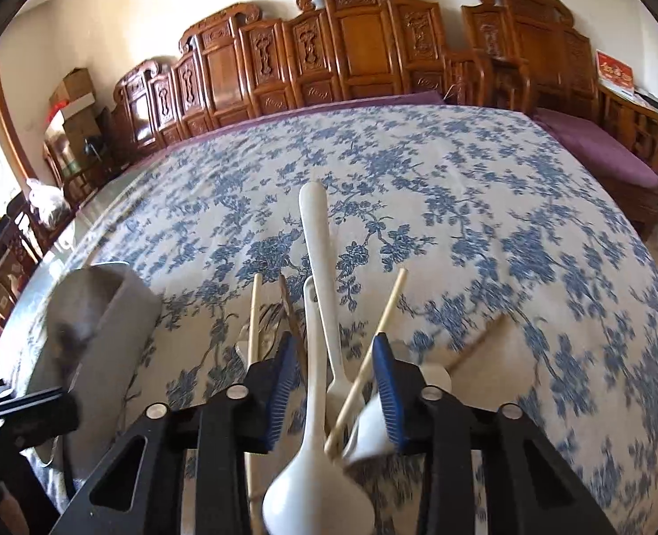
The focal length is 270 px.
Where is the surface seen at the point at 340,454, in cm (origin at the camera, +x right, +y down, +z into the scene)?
(0.5, 9.0, 11.0)

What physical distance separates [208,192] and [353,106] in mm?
796

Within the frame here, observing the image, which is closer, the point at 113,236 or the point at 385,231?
the point at 385,231

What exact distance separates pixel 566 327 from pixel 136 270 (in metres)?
0.443

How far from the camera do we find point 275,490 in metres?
0.096

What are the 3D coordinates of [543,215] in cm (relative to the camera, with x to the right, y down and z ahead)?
(21.5, -5.4, 20.9)

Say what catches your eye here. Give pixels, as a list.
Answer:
- chopstick [367,361]

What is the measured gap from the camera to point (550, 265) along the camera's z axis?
6.72 inches

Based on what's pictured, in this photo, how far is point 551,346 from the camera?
0.130 meters

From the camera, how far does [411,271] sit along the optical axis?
0.199 metres

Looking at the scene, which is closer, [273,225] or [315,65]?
[273,225]

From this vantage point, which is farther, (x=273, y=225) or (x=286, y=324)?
(x=273, y=225)

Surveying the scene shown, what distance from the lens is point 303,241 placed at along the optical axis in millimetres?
248

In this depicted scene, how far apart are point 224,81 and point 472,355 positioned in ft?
4.930

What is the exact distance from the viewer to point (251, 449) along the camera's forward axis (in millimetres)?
62

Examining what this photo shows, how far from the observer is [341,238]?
24.1cm

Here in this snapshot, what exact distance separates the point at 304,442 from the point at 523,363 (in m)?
0.136

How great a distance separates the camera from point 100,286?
0.769 feet
